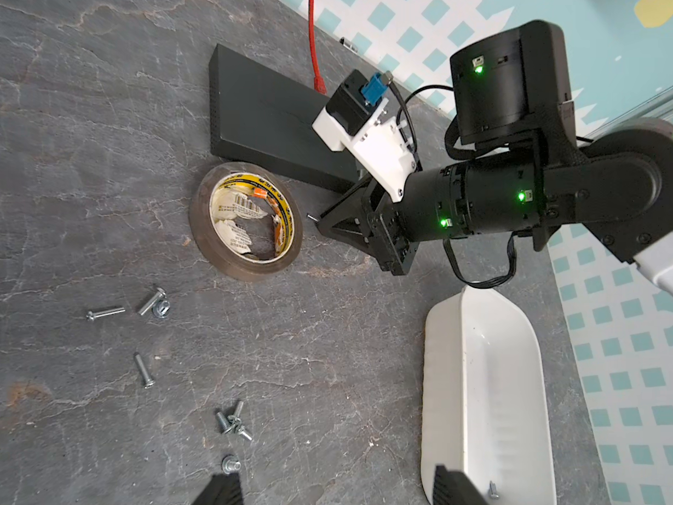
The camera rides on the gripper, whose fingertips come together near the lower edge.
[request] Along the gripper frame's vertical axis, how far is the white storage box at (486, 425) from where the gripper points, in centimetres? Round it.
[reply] 26 centimetres down
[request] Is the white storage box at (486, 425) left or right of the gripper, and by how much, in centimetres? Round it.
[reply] 19 centimetres to the right
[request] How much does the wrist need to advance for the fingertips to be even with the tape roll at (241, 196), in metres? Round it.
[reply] about 0.27 metres
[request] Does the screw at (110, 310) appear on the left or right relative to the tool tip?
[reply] left
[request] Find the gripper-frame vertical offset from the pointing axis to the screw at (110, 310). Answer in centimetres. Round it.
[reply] 4 centimetres down
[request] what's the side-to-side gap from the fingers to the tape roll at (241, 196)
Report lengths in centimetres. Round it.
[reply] 8 centimetres to the left
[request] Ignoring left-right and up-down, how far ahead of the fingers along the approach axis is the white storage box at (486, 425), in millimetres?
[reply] about 275 millimetres
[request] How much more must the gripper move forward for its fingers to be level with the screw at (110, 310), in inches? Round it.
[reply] about 6 inches
